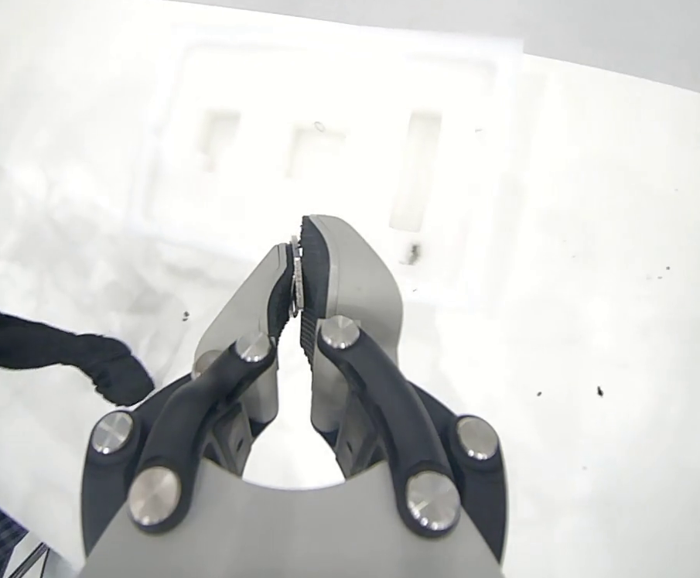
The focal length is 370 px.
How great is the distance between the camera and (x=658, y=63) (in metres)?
0.824

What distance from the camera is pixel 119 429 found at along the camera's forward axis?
0.068m

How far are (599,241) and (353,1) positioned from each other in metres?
0.995

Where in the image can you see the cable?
[17, 352]

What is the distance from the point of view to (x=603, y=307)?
297 millimetres

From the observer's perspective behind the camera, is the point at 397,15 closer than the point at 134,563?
No

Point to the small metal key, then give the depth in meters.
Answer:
(293, 275), 0.110 meters

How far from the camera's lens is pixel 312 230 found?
0.338ft

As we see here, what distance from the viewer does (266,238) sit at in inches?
11.72

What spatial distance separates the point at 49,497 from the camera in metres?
0.366

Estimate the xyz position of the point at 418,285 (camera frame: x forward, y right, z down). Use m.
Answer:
(0.283, 0.048, -0.003)

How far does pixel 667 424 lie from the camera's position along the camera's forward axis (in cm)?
29.3

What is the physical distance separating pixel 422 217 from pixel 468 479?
23.7 cm

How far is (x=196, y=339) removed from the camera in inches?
13.47

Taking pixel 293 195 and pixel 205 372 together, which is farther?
pixel 293 195

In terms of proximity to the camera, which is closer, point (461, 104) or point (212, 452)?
point (212, 452)

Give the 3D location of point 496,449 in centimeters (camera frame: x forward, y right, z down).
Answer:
(7.4, 2.7, 2.9)

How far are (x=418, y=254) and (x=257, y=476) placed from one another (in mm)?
239

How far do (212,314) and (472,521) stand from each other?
1.031 ft
